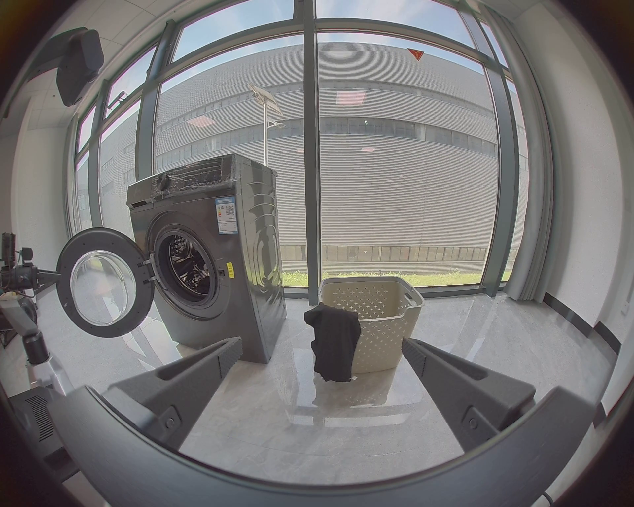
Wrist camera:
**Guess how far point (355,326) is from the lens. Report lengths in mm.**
500

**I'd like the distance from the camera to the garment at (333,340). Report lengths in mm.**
500

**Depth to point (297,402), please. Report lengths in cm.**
51.7

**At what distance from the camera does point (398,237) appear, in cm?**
106.1

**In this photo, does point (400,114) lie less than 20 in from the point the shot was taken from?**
No

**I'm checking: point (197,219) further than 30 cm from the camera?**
Yes

